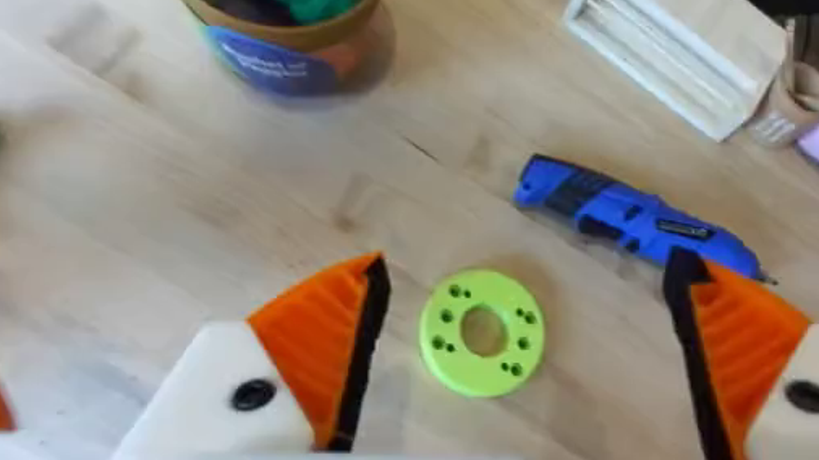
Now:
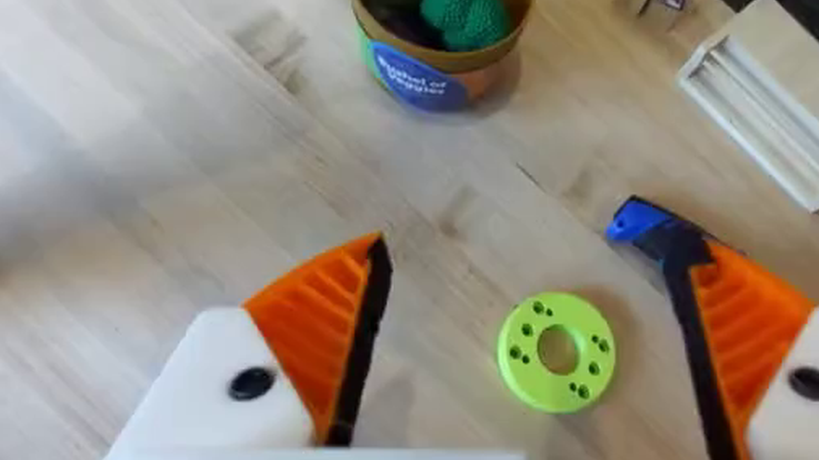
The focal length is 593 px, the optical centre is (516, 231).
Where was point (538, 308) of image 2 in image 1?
[455, 291]
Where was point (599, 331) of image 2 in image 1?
[523, 303]
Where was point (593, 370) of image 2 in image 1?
[523, 345]
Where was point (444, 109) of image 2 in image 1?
[312, 91]
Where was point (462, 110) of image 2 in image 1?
[333, 90]
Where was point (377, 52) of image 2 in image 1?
[220, 39]
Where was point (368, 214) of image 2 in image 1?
[250, 222]
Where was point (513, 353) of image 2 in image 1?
[436, 344]
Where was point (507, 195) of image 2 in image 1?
[402, 175]
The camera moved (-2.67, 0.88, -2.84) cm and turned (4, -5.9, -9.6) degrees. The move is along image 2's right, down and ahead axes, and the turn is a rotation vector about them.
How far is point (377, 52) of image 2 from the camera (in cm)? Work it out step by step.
In image 1: (220, 39)
Lens distortion: small
With the camera's turn undone = (220, 39) rotated by (-4, 5.9, 9.6) degrees = (328, 52)
Disparity in x = 328 - 377 = -49 px
Pixels from centre = 328 - 516 = -188 px
Depth = (focal length * move right - pixels from centre * move ahead) / disparity = (593 * (-2.67) - (-188) * (-2.84)) / (-49) = (-1583.31 - 533.92) / (-49) = -2117.23 / (-49) = 43.2 cm
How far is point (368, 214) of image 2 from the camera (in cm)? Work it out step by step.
In image 1: (250, 222)
Lens distortion: small
With the camera's turn undone = (250, 222) rotated by (-4, 5.9, 9.6) degrees = (322, 225)
Disparity in x = 322 - 368 = -46 px
Pixels from centre = 322 - 516 = -194 px
Depth = (focal length * move right - pixels from centre * move ahead) / disparity = (593 * (-2.67) - (-194) * (-2.84)) / (-46) = (-1583.31 - 550.96) / (-46) = -2134.27 / (-46) = 46.4 cm
